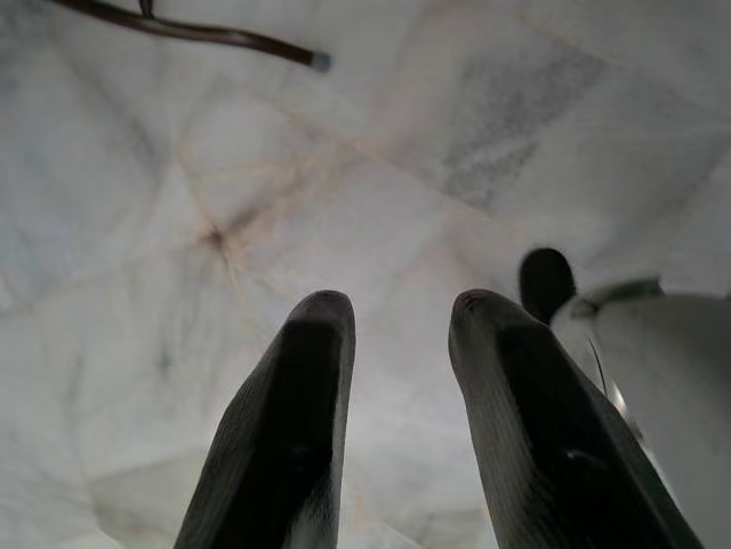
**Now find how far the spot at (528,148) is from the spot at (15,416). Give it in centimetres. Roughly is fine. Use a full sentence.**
The real-world distance between the spot at (15,416) and the spot at (528,148) is approximately 99 centimeters.

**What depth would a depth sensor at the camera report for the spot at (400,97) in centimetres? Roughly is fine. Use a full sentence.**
Measured from the camera, the spot at (400,97) is 67 centimeters away.

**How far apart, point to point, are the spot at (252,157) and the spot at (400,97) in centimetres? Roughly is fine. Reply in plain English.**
Straight-line distance, the spot at (252,157) to the spot at (400,97): 24 centimeters.

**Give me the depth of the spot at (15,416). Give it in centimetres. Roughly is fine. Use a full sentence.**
In camera coordinates, the spot at (15,416) has a depth of 84 centimeters.

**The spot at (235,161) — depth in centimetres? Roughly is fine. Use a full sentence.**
Measured from the camera, the spot at (235,161) is 72 centimeters away.

